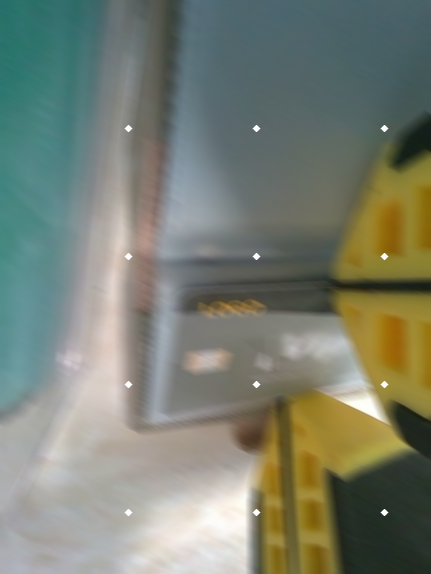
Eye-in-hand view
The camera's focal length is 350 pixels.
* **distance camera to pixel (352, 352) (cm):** 11.6
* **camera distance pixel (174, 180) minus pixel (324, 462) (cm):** -3.5
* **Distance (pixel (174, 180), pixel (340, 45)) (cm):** 3.7
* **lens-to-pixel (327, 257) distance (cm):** 9.0
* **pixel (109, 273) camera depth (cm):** 8.4
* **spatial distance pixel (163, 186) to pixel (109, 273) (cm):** 2.7
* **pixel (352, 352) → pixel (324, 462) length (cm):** 3.5
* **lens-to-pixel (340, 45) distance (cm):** 5.9
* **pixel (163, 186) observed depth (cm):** 6.9
